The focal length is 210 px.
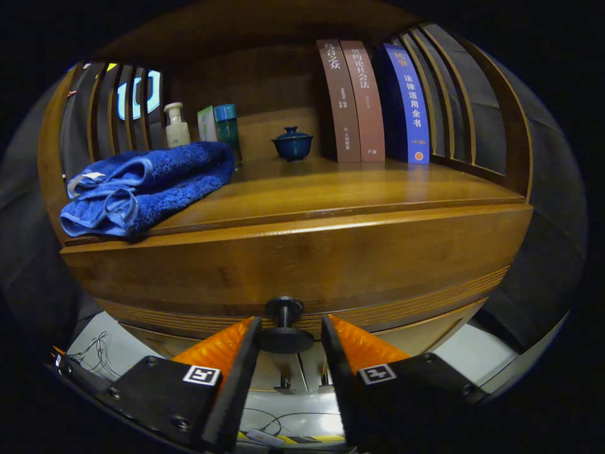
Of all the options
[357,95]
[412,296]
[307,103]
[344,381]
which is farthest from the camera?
[307,103]

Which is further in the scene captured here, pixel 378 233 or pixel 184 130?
pixel 184 130

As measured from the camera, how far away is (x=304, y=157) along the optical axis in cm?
33.9

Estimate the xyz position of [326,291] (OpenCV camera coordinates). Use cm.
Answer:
(1.6, 4.7, 12.6)

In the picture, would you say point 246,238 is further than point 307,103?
No

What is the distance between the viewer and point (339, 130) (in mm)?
266

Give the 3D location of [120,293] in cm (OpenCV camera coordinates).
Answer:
(-16.7, 6.8, 12.4)

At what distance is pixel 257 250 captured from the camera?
110mm

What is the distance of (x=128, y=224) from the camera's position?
3.84 inches

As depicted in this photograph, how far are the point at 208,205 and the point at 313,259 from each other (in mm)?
99

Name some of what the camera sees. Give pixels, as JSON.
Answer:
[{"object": "drawer knob", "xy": [285, 325]}]

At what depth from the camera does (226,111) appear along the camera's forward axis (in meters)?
0.277

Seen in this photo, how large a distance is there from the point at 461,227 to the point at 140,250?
218 mm

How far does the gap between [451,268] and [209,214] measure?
0.604 ft

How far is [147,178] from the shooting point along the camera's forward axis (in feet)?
0.388

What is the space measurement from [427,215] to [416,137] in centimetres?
22.7

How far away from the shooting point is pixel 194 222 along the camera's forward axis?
4.70 inches

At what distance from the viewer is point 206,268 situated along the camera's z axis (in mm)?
115
